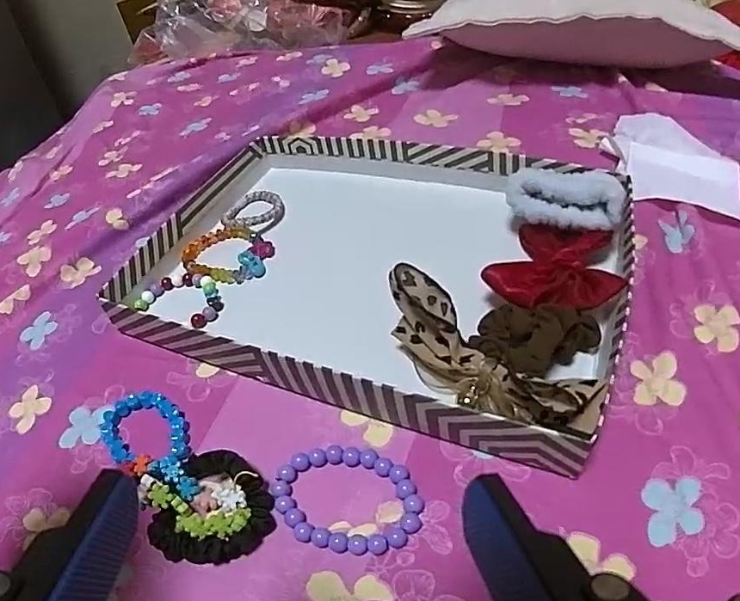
### Between the spot at pixel x=552, y=333 and the spot at pixel x=348, y=326, how much farther out is the latter?
approx. 2.8 in

### Compute the depth difference, the spot at pixel x=63, y=399 minus the spot at pixel x=155, y=582.
approx. 4.0 in

### What is the distance between the camera and the spot at pixel x=228, y=285?
approx. 14.9 in

### Is the spot at pixel x=83, y=183 out past 33 in from the camera? True or false?
false

